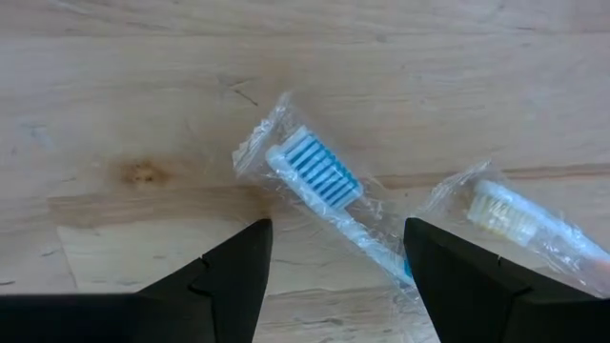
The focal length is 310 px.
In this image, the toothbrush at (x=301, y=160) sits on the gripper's left.
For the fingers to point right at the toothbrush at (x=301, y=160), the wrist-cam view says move up.
